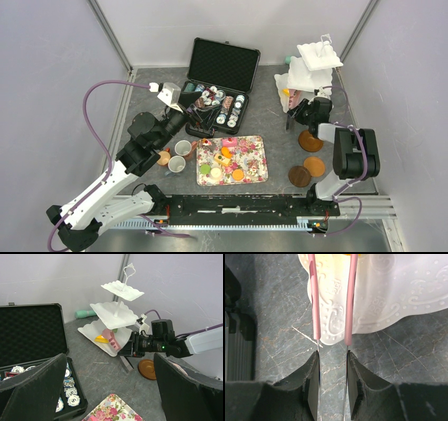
**is the yellow cake seen at 101,339 further away than 50 cm from cam
1: Yes
2: No**
1

**Could you estimate how far point 129,312 is from the camera?
1: 74.7 cm
2: 35.4 cm**
1

**Please tell me the depth of point 184,354 as seen from the camera.
1: 47.4 cm
2: 119.8 cm
3: 29.9 cm
4: 75.4 cm**
1

**Distance from camera to point 116,334 minus distance to point 96,402: what is it?
1: 51.7 cm
2: 98.6 cm
3: 14.2 cm
4: 27.1 cm**
4

